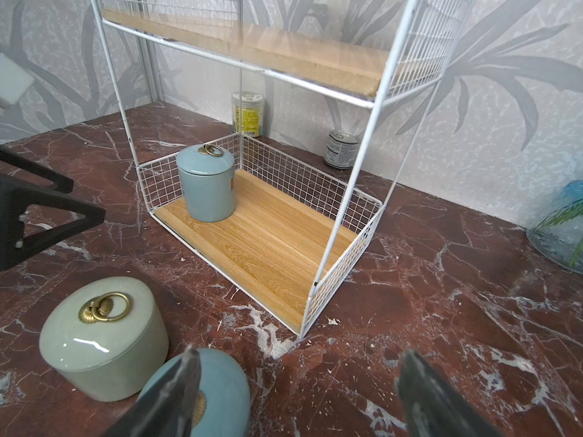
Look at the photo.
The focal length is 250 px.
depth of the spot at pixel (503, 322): 33.2cm
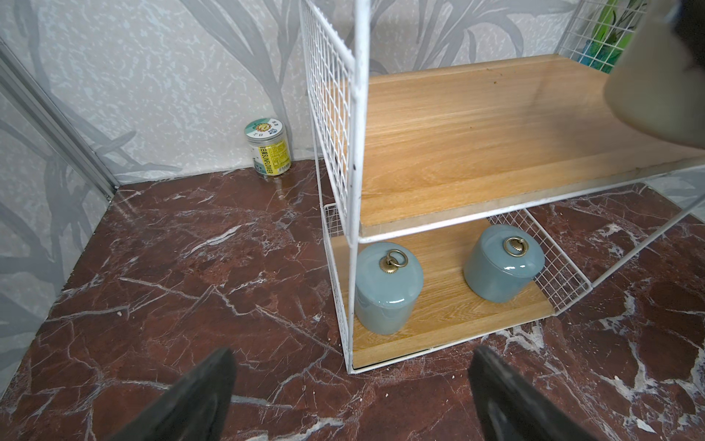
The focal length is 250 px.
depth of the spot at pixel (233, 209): 48.1cm
